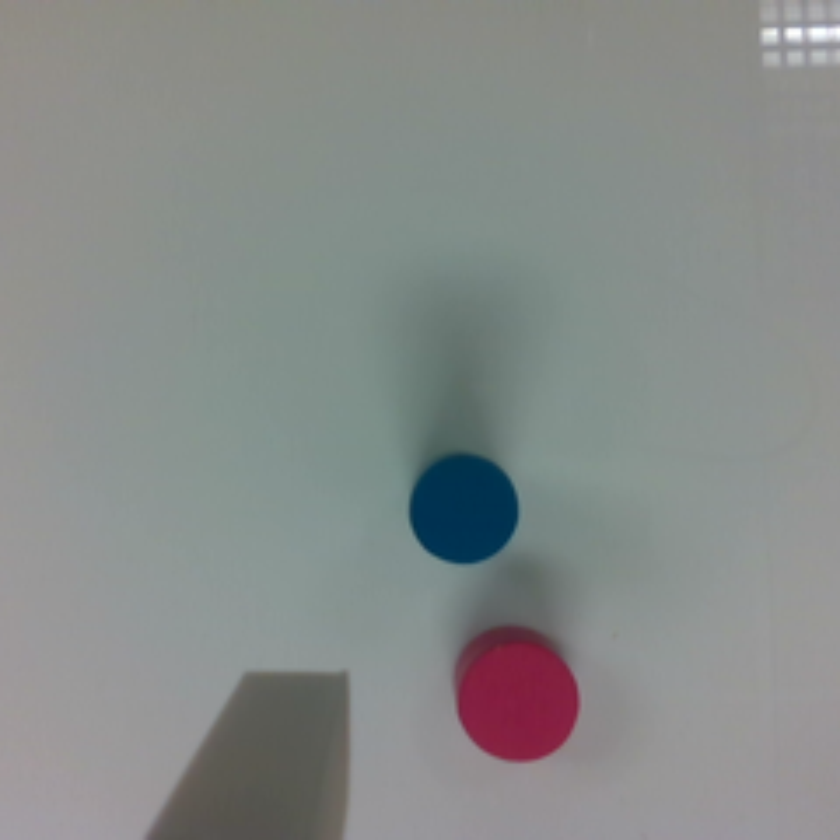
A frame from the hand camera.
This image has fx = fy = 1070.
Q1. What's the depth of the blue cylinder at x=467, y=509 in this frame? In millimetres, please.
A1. 281mm

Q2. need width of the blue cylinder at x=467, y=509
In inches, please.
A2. 1.1in

